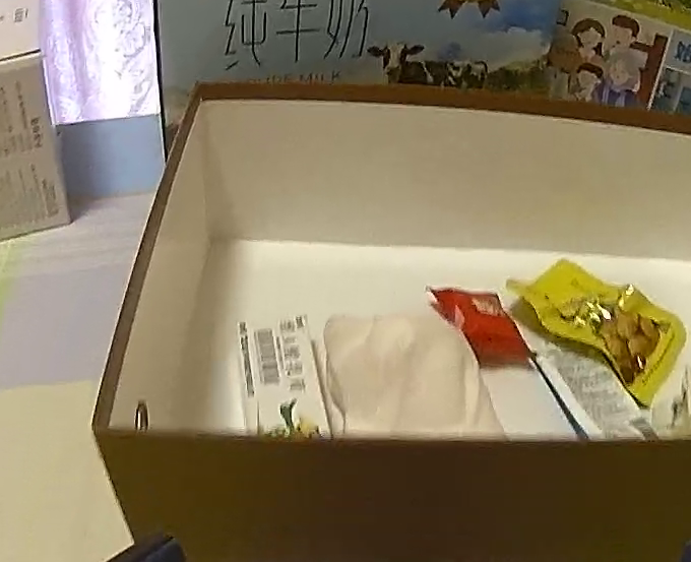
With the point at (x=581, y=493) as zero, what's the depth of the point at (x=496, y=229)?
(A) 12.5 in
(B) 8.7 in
B
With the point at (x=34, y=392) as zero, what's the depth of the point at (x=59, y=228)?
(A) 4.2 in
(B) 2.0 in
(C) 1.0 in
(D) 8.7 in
A
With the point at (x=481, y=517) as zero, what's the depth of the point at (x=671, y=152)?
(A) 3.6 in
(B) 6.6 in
B
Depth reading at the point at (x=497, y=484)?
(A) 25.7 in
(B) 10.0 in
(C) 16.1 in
B
